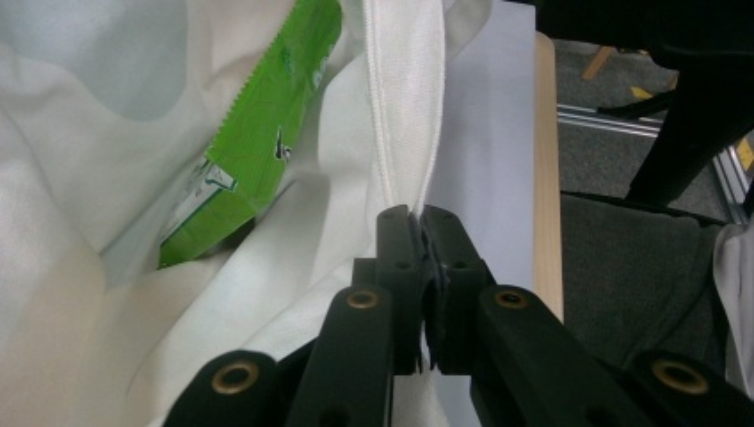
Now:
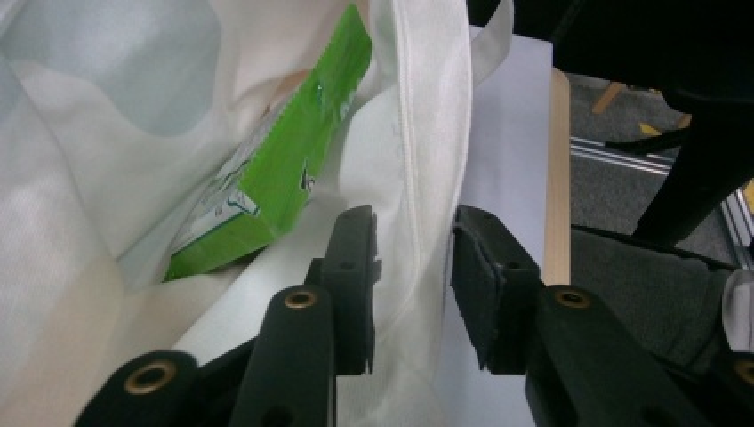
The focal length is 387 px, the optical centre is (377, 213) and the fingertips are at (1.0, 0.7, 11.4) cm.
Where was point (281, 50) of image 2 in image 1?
[254, 24]
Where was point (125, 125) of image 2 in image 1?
[101, 111]
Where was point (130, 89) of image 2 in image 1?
[102, 73]
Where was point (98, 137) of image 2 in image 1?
[73, 125]
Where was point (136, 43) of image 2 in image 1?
[102, 23]
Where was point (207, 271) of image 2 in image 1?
[196, 257]
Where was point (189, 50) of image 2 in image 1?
[158, 28]
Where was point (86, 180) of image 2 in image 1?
[59, 170]
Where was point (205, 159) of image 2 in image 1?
[185, 143]
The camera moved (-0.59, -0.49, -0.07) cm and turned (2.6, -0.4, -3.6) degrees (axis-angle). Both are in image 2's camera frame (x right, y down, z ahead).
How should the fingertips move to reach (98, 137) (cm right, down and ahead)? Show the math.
In image 1: (73, 125)
Lens distortion: small, but the shift is too small to rely on once the turn is undone
Depth ≈ 19.1 cm
Right of the camera = (x - centre x) * depth / focal length = (98 - 377) * 19.1 / 387 = -13.8 cm
Down from the camera = (y - centre y) * depth / focal length = (137 - 213) * 19.1 / 387 = -3.8 cm
From the fingertips = (right, down, depth) - fingertips = (-13.8, -3.8, 19.1) - (1.0, 0.7, 11.4) = (-14.8, -4.5, 7.7) cm
Would the fingertips close on that exact spot? no
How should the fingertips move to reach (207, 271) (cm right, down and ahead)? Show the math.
In image 1: (196, 257)
Lens distortion: small
Without the rotation = (196, 257) rotated by (-2.6, 0.4, 3.6) degrees = (195, 263)
Disparity in x = 195 - 207 = -12 px
Pixels from centre = 195 - 377 = -182 px
Depth = (focal length * move right - pixels from centre * move ahead) / disparity = (387 * (-0.59) - (-182) * (-0.07)) / (-12) = (-228.33 - 12.74) / (-12) = -241.07 / (-12) = 20.1 cm
Right of the camera = (x - centre x) * depth / focal length = (207 - 377) * 20.1 / 387 = -8.8 cm
Down from the camera = (y - centre y) * depth / focal length = (271 - 213) * 20.1 / 387 = 3.0 cm
From the fingertips = (right, down, depth) - fingertips = (-8.8, 3.0, 20.1) - (1.0, 0.7, 11.4) = (-9.8, 2.3, 8.7) cm
Would the fingertips close on that exact spot? no
